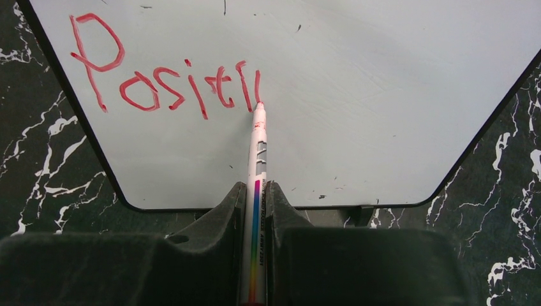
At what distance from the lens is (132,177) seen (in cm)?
22.5

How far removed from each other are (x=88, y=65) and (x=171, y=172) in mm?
95

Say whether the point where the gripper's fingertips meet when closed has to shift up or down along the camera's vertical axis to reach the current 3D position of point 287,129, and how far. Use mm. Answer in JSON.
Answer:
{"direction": "up", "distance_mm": 37}

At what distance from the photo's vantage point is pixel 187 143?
0.20 metres

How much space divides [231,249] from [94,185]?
25.4 cm

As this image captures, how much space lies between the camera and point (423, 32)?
157 millimetres

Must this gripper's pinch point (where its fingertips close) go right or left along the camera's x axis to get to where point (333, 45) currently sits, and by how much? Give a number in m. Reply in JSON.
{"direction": "right", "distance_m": 0.045}

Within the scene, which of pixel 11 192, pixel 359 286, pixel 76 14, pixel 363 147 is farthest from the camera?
pixel 11 192

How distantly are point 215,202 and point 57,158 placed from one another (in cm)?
17.2

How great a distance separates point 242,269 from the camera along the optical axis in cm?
10.7

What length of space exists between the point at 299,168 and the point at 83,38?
16.9 centimetres

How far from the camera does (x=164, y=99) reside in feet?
0.58

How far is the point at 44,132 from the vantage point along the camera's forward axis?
27.9 cm

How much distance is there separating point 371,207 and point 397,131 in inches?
3.68

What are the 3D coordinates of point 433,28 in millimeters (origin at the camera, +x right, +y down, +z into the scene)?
(93, -73, 156)

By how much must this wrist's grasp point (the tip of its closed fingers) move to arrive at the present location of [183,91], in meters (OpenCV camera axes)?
(-0.048, -0.059, 0.026)

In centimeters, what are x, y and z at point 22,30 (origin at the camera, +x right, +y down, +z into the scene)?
(-26.4, -13.3, 29.1)

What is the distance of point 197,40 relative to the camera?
0.505 ft

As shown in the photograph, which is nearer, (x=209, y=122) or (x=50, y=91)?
(x=209, y=122)

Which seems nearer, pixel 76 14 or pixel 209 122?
pixel 76 14

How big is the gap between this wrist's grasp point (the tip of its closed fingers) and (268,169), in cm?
8.1

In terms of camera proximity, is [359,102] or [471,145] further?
[471,145]

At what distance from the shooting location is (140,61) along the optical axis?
160mm

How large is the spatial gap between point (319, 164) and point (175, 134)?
116 mm

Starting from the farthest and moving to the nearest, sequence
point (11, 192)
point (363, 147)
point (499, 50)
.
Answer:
point (11, 192) → point (363, 147) → point (499, 50)

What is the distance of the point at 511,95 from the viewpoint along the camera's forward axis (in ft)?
0.62

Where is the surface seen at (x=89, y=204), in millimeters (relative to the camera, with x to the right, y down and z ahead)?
(-181, 48, 274)
